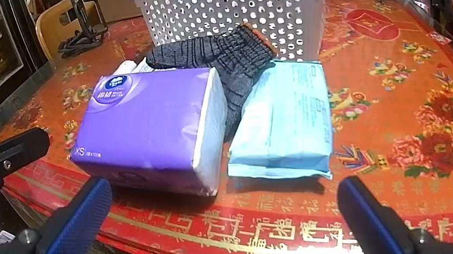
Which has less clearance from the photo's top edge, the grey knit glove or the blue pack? the grey knit glove
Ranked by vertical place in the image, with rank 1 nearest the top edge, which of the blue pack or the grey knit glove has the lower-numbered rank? the grey knit glove
